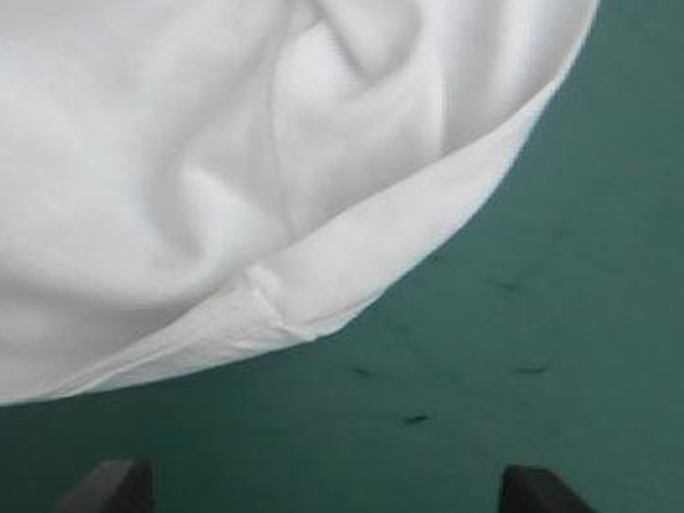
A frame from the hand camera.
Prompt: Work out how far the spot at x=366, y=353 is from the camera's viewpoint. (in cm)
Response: 23.4 centimeters

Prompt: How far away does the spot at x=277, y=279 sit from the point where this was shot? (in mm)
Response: 208 millimeters

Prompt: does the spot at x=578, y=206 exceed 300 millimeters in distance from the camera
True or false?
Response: false

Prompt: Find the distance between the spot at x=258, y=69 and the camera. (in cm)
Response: 21.6 centimeters

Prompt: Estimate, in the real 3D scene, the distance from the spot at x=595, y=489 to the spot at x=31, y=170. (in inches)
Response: 6.4 inches

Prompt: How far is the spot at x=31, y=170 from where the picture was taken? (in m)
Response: 0.207 meters

